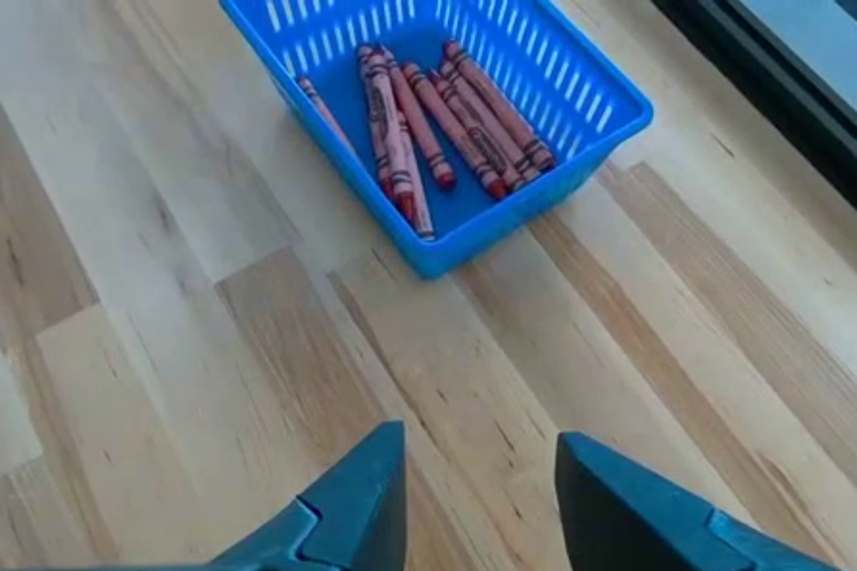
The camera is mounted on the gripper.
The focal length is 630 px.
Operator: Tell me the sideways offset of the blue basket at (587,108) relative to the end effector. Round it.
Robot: Right: 0.05 meters.
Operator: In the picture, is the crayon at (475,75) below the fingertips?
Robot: No.
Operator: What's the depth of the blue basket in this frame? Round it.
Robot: 0.27 meters.
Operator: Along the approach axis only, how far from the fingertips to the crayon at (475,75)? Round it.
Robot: 0.23 meters.
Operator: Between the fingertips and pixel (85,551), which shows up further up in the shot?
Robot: The fingertips.
